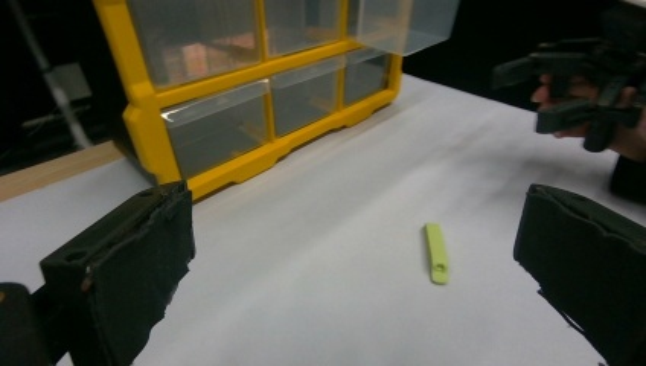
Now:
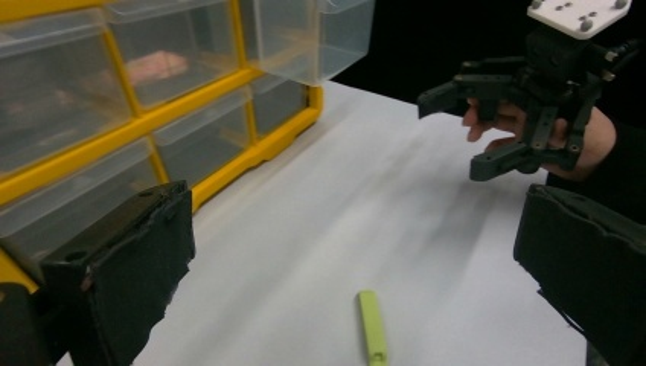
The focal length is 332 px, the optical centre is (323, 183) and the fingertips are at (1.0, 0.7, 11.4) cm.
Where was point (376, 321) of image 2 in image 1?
[440, 243]
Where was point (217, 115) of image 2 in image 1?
[318, 73]
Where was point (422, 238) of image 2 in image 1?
[484, 196]
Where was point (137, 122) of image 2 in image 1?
[263, 65]
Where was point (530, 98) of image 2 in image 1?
[602, 71]
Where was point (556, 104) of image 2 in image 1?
[626, 73]
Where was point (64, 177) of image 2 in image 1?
[212, 95]
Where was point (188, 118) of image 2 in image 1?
[297, 70]
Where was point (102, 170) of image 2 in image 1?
[236, 96]
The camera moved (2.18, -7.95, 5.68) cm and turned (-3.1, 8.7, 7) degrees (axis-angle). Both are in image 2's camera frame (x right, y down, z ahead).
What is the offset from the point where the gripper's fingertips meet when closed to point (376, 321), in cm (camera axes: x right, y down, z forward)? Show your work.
In image 1: (440, 243)
Lens distortion: small
Corrected for the turn = (440, 243) rotated by (3.1, -8.7, -7) degrees = (390, 212)
Disparity in y = 212 - 321 = -109 px
Pixels from centre = 212 - 183 = 29 px
Depth = (focal length · move down - pixels from centre · move ahead) / disparity = (332 · (-7.95) - 29 · 5.68) / (-109) = (-2639.4 - 164.72) / (-109) = -2804.12 / (-109) = 25.7 cm
Right of the camera = (x - centre x) · depth / focal length = (376 - 323) · 25.7 / 332 = 4.1 cm
Down from the camera = (y - centre y) · depth / focal length = (321 - 183) · 25.7 / 332 = 10.7 cm
Offset = (right, down, depth) - fingertips = (4.1, 10.7, 25.7) - (1.0, 0.7, 11.4) = (3.1, 10.0, 14.3) cm
If I closed now, would that point be between the fingertips? no
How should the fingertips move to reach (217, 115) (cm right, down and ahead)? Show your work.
In image 1: (318, 73)
Lens distortion: small
Corrected for the turn = (318, 73) rotated by (3.1, -8.7, -7) degrees = (251, 55)
Disparity in y = 55 - 115 = -60 px
Pixels from centre = 55 - 183 = -128 px
Depth = (focal length · move down - pixels from centre · move ahead) / disparity = (332 · (-7.95) - (-128) · 5.68) / (-60) = (-2639.4 - (-727.04)) / (-60) = -1912.36 / (-60) = 31.9 cm
Right of the camera = (x - centre x) · depth / focal length = (217 - 323) · 31.9 / 332 = -10.2 cm
Down from the camera = (y - centre y) · depth / focal length = (115 - 183) · 31.9 / 332 = -6.5 cm
Offset = (right, down, depth) - fingertips = (-10.2, -6.5, 31.9) - (1.0, 0.7, 11.4) = (-11.2, -7.2, 20.5) cm
If I closed now, would that point be between the fingertips? no
